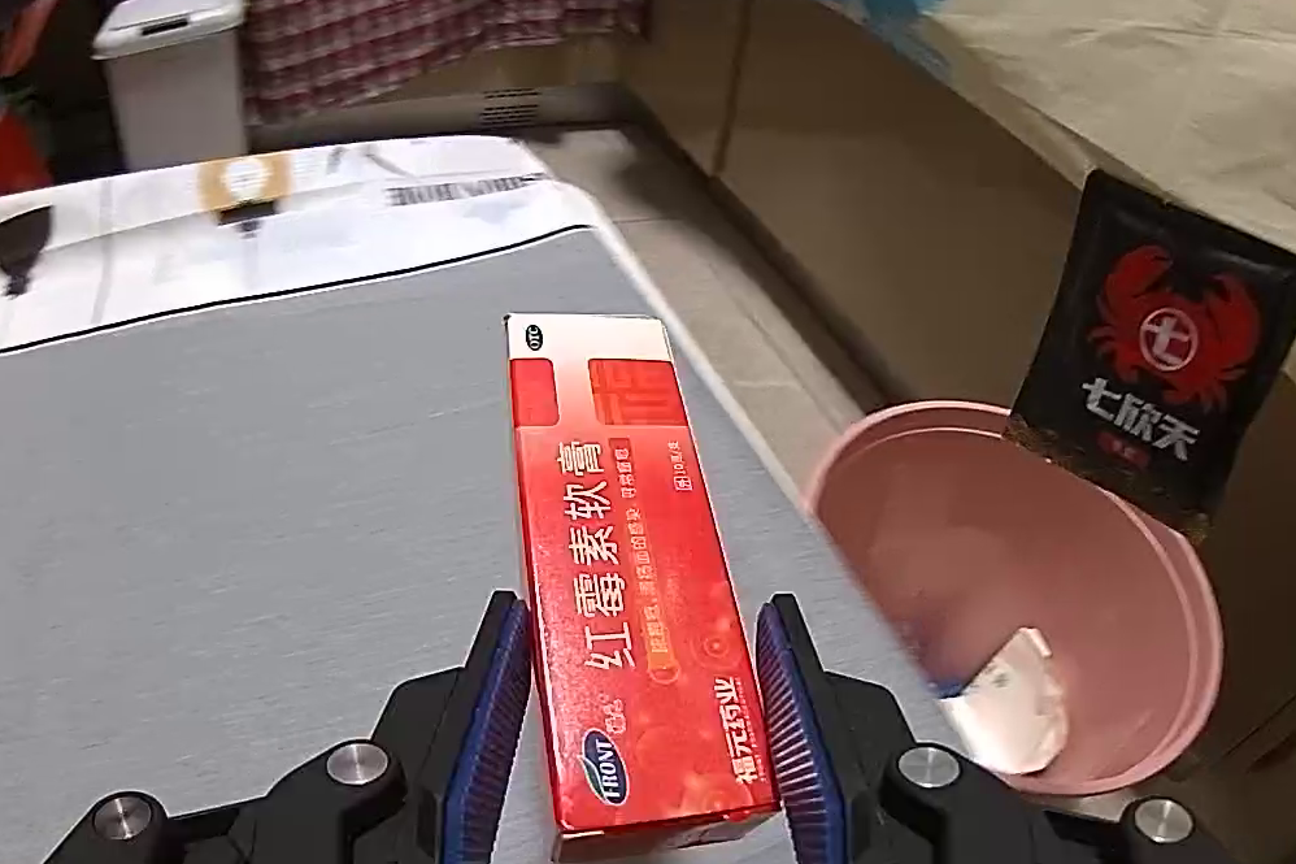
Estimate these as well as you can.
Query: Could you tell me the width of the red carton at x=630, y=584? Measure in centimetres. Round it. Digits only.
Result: 3
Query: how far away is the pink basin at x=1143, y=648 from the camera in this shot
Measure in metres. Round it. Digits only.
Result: 0.40
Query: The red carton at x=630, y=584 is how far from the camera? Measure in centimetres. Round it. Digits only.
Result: 13
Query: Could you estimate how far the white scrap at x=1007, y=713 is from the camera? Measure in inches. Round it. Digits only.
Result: 20
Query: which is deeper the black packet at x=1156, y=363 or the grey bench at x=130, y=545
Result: grey bench
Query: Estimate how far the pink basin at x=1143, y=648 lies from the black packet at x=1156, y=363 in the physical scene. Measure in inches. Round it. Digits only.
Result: 12
